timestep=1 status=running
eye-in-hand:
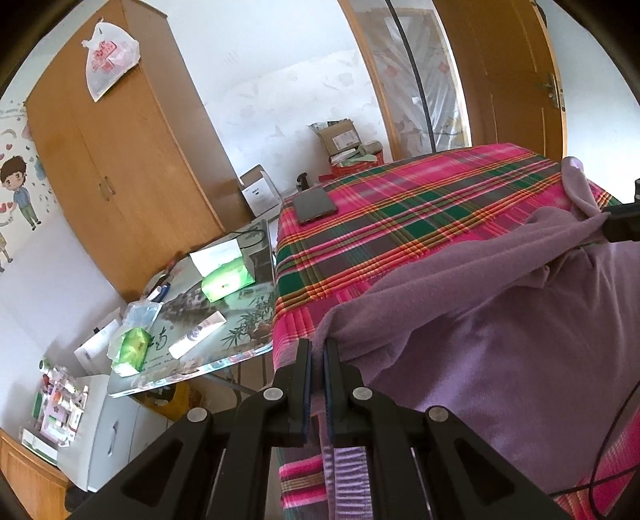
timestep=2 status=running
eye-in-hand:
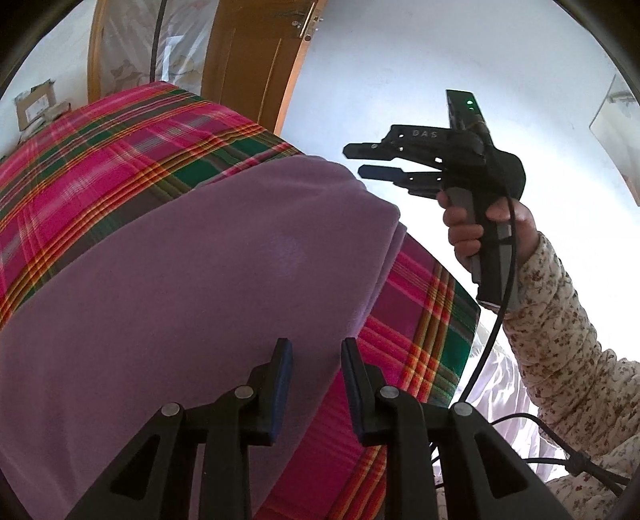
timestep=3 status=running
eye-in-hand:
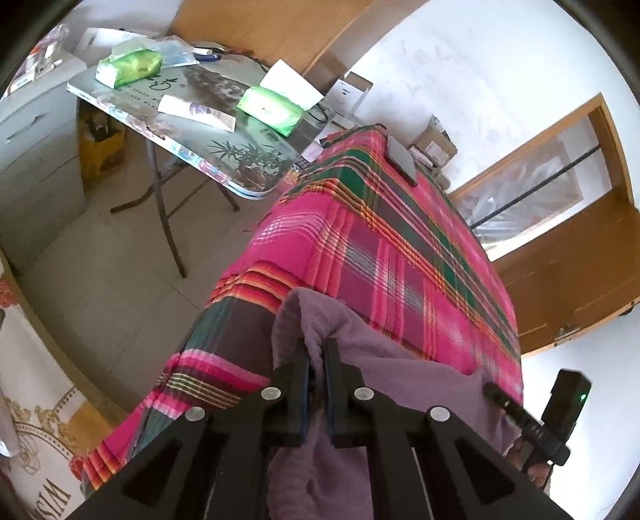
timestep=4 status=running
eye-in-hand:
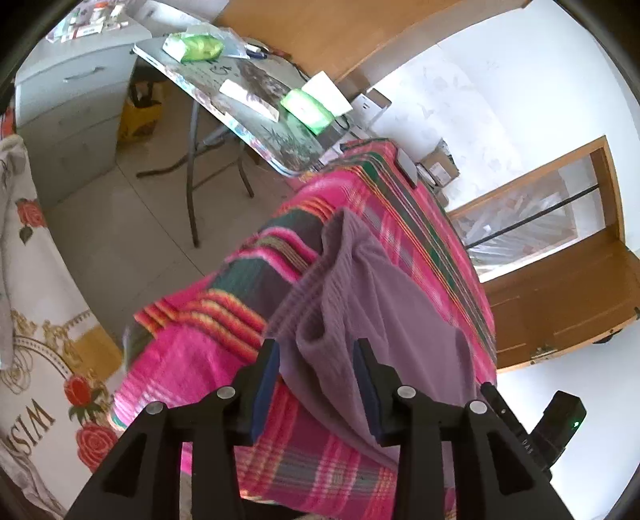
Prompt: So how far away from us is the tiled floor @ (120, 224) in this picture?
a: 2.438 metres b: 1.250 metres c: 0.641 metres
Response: c

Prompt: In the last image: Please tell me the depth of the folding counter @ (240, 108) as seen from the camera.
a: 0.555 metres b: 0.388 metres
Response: b

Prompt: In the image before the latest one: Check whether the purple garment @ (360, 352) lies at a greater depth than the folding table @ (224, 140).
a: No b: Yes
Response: a

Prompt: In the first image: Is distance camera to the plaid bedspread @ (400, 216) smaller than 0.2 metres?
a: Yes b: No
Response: b

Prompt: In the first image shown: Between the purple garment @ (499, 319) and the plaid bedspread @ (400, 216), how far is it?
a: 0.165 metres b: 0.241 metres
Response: b

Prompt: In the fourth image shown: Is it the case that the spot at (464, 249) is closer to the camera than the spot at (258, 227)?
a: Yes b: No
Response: a

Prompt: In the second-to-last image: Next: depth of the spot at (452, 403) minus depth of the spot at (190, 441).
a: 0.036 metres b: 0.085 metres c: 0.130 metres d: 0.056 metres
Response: c

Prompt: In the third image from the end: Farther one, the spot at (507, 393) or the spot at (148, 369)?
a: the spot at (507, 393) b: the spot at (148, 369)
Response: a

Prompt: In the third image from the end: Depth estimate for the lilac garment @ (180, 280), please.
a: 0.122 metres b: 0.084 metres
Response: a

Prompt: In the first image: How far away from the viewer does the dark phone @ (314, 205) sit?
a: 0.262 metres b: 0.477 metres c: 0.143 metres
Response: b

